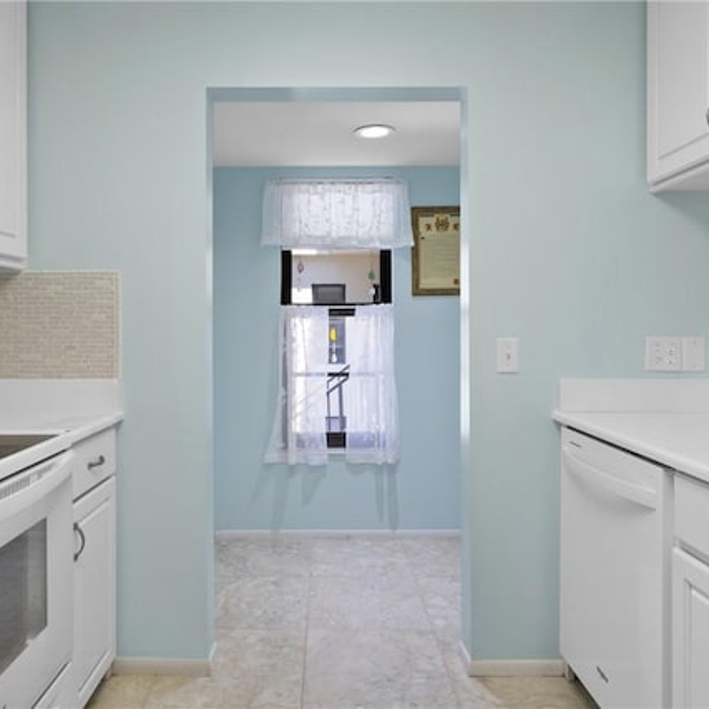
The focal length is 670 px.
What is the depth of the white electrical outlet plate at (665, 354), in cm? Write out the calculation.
Edge pixels: (645, 354), (682, 354)
Physical size: about 12.4 cm
Apparent size = 682 - 645 = 37 px
Depth = focal length * physical size / apparent size = 670 * 12.4 / 37 = 224.5 cm
